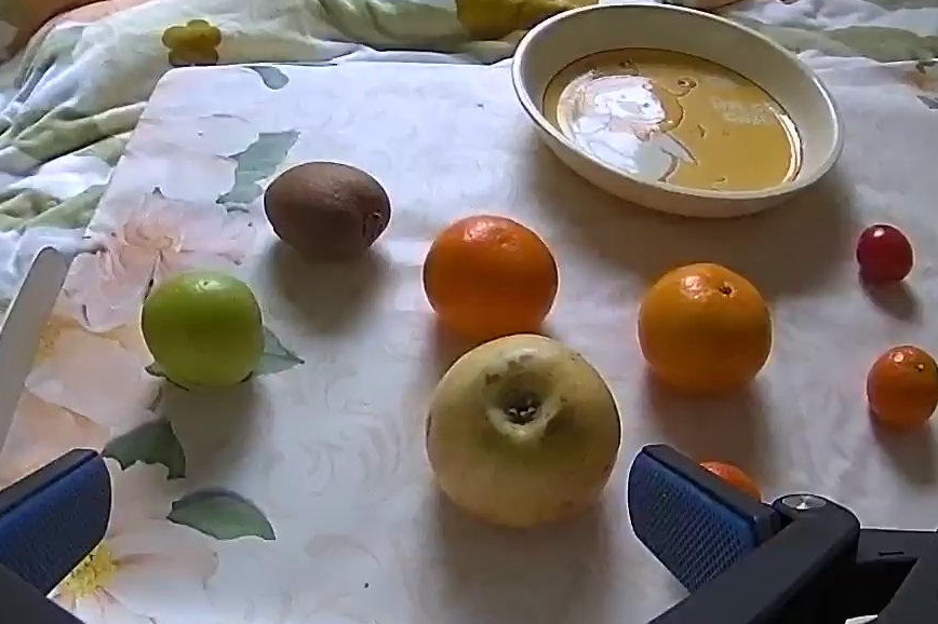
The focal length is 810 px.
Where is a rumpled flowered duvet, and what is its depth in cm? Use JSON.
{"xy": [42, 3], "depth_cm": 92.2}
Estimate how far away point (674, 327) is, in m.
0.308
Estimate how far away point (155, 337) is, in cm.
31.8
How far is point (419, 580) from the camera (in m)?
0.281
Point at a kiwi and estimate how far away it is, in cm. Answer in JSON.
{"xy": [327, 209], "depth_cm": 36.9}
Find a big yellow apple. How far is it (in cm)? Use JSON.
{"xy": [522, 429], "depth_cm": 26.3}
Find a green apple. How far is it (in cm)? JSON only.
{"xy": [203, 328], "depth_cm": 31.9}
